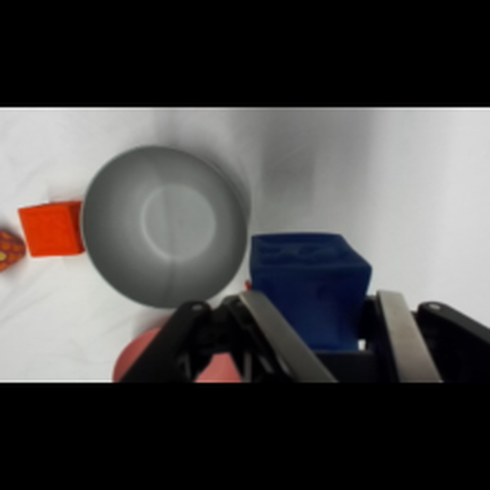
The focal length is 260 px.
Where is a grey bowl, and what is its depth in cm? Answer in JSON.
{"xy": [162, 226], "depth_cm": 32.7}
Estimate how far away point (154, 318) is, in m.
0.362
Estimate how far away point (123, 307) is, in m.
0.359
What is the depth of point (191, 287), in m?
0.316
